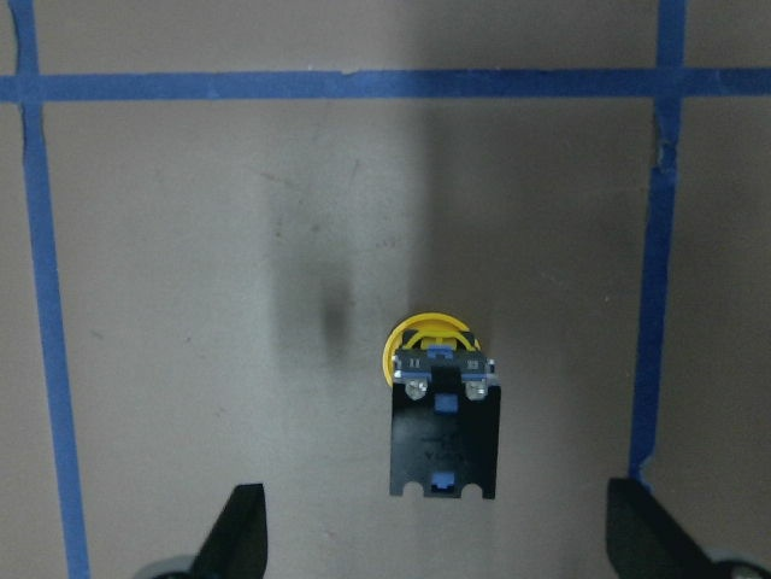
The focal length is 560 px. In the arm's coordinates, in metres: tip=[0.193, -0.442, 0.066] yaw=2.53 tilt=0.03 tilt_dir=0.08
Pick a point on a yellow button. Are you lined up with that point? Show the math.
Yellow button: at (440, 416)
Spot straight below the gripper: (432, 492)
Error right in the image ≈ 0.002 m
Error up in the image ≈ 0.025 m
Image right, in the arm's axes = (cos(yaw), sin(yaw)) = (cos(2.53), sin(2.53)) = (-0.819, 0.574)
Image up, in the arm's axes = (-sin(yaw), cos(yaw)) = (-0.574, -0.819)
Move = error right * image right + error up * image up = 0.002 * (-0.819, 0.574) + 0.025 * (-0.574, -0.819) = (-0.016, -0.019) m
Goal = tip + move = (0.193, -0.442) + (-0.016, -0.019) = (0.177, -0.461) m
Length of the move = sqrt((-0.016)^2 + (-0.019)^2) = 0.025 m
Lined up (within 0.02 m)? 0.025 >= 0.02, so no
